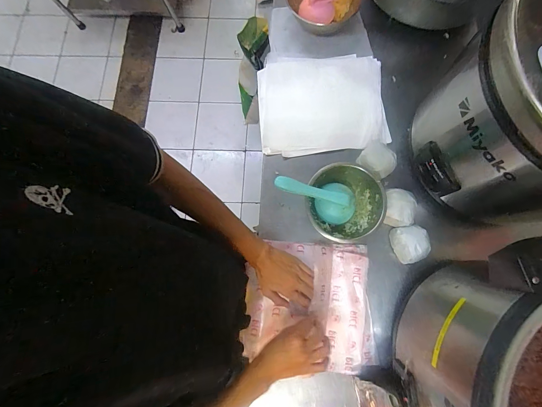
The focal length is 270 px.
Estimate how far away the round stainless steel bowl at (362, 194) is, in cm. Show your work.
Endpoints: (306, 202), (386, 202)
Real size ≈ 18.1 cm
Size in the image = 386 − 306 = 80 px
Distance from the camera = focal length × real size ÷ size in the image = 270 × 18.1 ÷ 80 = 61.1 cm
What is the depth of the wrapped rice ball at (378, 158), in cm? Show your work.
Endpoints: (363, 149), (394, 170)
Real size ≈ 8.7 cm
Size in the image = √((394 − 363)² + (170 − 149)²) = 37 px
Distance from the camera = focal length × real size ÷ size in the image = 270 × 8.7 ÷ 37 = 63.5 cm
